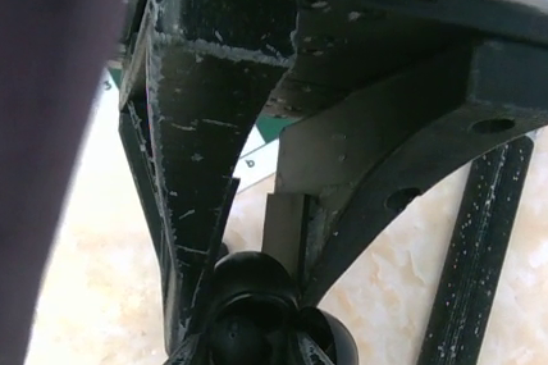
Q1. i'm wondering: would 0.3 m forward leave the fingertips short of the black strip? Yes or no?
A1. No.

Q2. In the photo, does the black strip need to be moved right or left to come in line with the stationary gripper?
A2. Left.

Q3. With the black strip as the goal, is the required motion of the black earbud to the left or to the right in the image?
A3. Right.

